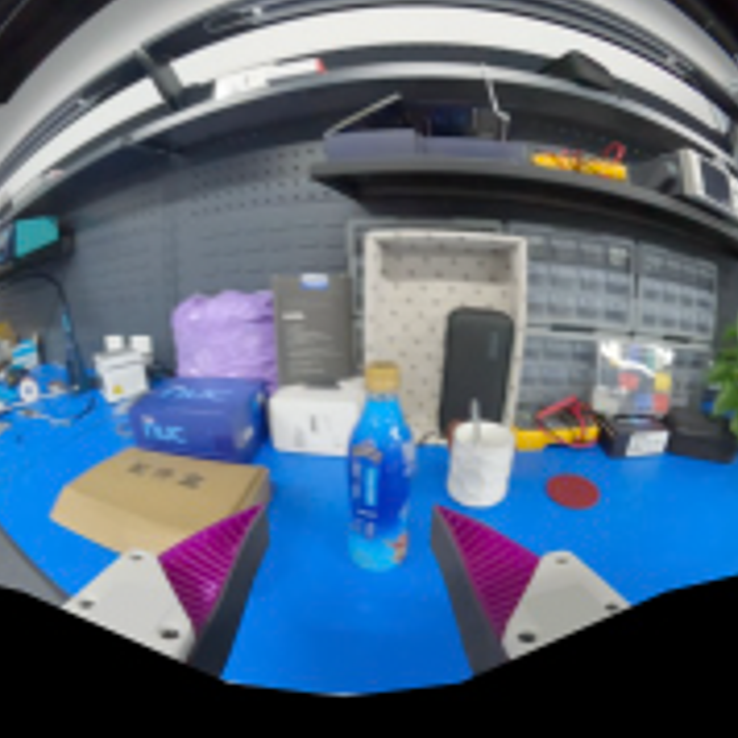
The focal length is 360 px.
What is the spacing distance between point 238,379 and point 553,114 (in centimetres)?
88.8

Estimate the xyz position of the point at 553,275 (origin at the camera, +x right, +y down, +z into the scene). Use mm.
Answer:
(343, -170, 592)

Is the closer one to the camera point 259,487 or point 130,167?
point 259,487

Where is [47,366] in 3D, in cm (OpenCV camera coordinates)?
(-138.9, -0.6, 110.0)

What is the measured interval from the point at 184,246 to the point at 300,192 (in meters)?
0.375

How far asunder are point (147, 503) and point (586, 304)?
76.3 centimetres

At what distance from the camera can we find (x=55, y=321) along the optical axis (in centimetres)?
108.9

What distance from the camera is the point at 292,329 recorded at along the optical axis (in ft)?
2.020

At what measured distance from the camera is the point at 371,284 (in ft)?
1.826

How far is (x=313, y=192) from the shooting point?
781 millimetres

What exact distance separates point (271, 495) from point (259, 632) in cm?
23.2

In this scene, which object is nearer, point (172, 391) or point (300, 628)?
point (300, 628)

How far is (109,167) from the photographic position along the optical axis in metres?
0.770

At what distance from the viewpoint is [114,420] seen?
66.8 centimetres

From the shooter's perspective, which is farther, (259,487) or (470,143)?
(470,143)

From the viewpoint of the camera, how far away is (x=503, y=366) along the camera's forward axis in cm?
55.9

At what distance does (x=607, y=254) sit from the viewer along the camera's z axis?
0.553 metres

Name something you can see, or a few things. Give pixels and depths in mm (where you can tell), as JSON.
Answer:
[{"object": "white container", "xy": [317, 416], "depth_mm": 572}, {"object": "clear water bottle", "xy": [379, 474]}, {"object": "red disc", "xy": [570, 491], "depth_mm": 453}, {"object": "cardboard box", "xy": [155, 499], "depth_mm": 338}, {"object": "dark blue box", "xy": [201, 416], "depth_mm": 486}, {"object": "blue table", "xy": [337, 611], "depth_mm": 286}]
